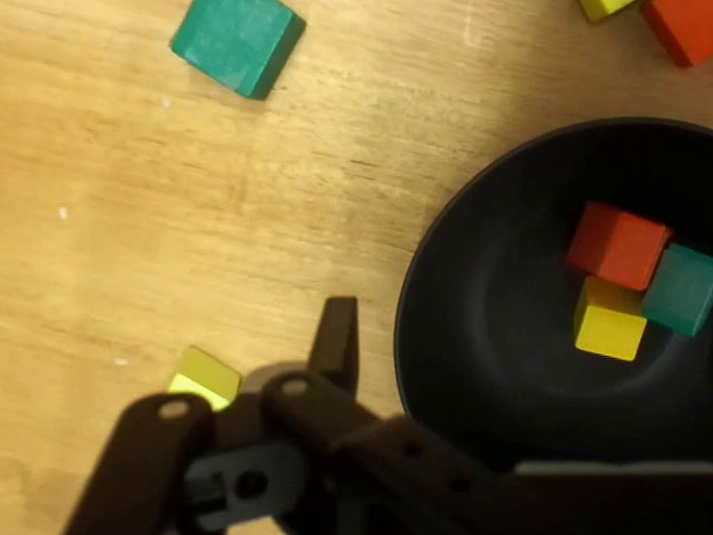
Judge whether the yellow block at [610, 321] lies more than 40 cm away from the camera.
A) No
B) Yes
A) No
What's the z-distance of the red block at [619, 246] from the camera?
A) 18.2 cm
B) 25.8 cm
B) 25.8 cm
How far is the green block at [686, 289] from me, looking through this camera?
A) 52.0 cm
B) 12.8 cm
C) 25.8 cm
C) 25.8 cm
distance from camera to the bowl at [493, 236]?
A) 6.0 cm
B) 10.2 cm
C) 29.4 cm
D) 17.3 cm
C) 29.4 cm
